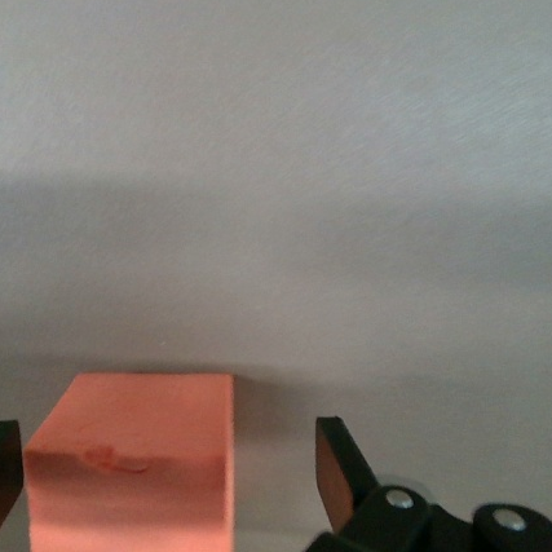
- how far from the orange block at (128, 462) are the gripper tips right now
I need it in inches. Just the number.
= 1.2
